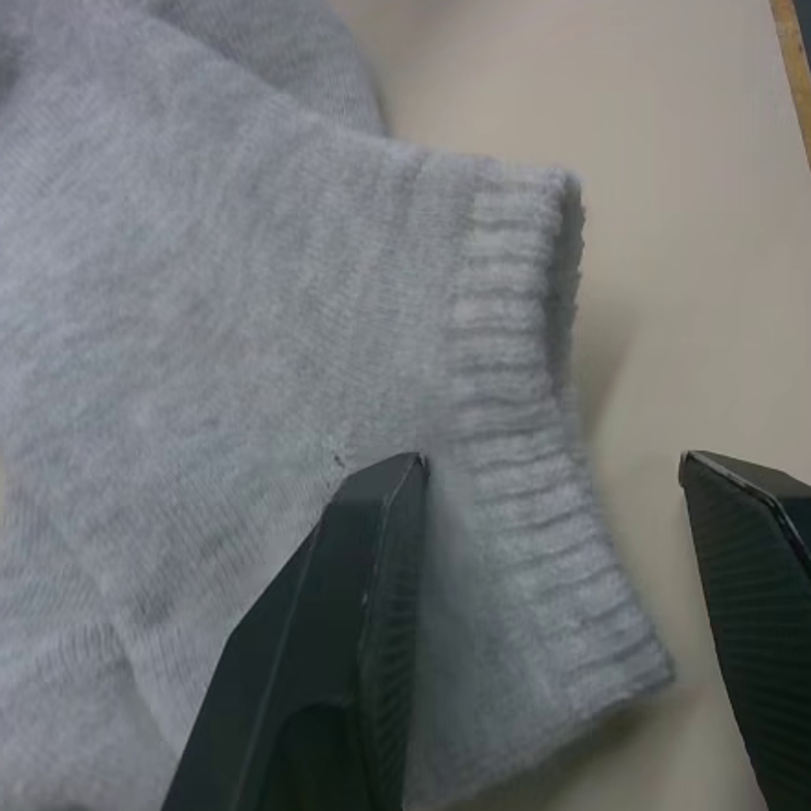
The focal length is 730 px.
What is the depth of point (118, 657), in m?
0.092
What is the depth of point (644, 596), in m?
0.099
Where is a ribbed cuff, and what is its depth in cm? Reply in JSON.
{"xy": [521, 453], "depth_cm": 9.3}
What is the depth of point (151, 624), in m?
0.091
